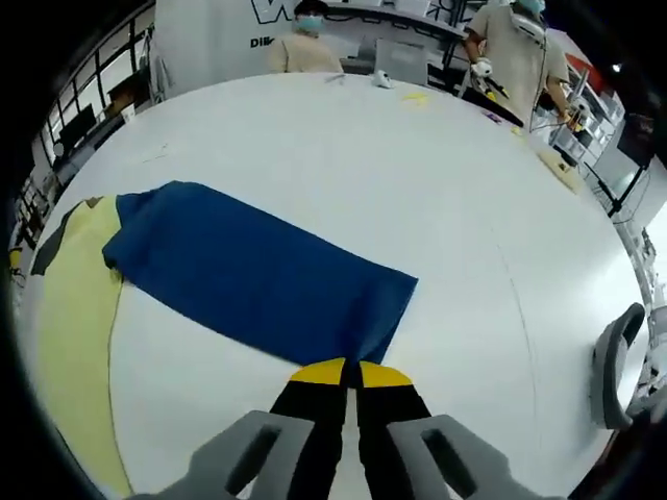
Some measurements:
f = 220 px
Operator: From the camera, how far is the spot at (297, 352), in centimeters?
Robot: 12.7cm
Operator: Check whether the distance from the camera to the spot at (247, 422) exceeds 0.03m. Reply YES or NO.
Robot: YES
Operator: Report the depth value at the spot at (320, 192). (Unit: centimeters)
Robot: 21.2cm
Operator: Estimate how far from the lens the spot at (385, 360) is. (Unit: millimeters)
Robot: 134mm
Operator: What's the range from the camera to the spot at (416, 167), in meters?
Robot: 0.257m
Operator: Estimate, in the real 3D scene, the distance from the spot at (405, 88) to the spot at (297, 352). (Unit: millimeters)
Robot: 798mm
